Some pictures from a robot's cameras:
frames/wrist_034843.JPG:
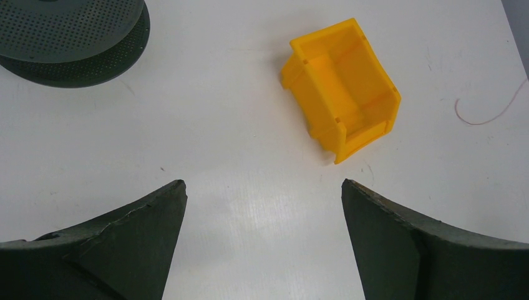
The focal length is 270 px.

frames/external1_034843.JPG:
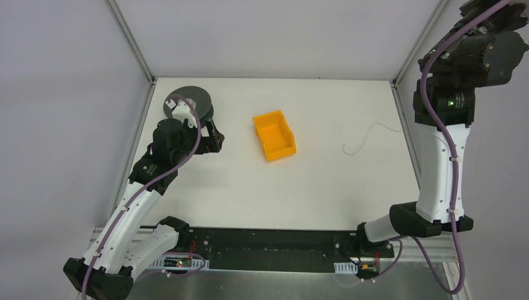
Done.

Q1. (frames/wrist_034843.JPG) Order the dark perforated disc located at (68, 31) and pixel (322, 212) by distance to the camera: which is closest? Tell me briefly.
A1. It's the dark perforated disc located at (68, 31).

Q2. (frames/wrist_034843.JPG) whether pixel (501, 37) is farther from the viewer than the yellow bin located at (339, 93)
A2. yes

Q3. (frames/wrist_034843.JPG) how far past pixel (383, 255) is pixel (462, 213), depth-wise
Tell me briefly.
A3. My estimate is 38.5 cm.

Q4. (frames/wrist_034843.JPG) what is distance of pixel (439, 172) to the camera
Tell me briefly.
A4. It's roughly 48.7 cm from the lens.

